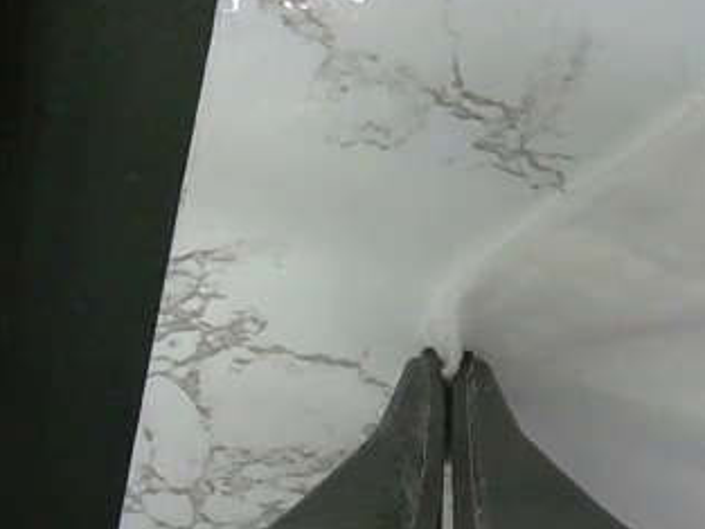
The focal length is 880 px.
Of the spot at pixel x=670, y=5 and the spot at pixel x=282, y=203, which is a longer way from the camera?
The spot at pixel x=282, y=203
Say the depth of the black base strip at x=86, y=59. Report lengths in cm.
13.7 centimetres
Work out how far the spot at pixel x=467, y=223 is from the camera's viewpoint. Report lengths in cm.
13.9 centimetres
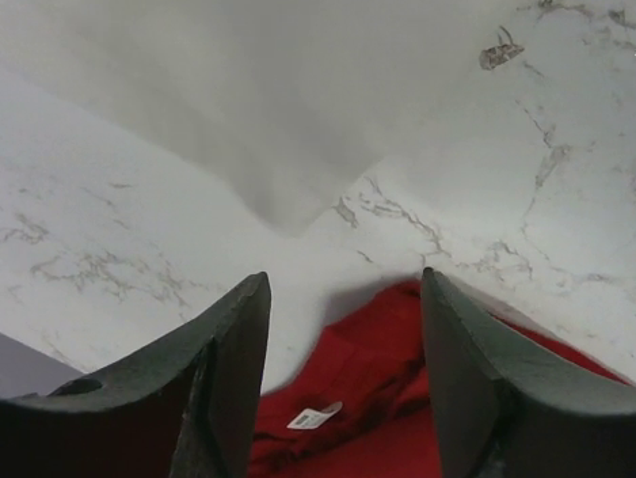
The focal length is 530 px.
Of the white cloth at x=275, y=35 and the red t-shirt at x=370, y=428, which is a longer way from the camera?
The red t-shirt
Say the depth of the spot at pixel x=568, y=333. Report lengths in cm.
19.6 centimetres
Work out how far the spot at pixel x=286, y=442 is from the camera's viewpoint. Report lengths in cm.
30.4 centimetres
